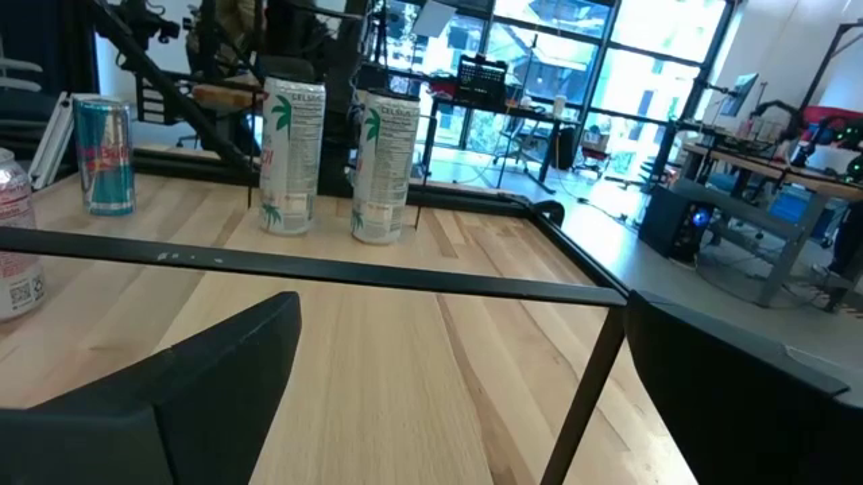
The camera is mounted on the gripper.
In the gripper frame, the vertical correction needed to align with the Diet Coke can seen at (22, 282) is 9 centimetres down.
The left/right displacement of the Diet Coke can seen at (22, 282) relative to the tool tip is 33 centimetres left.
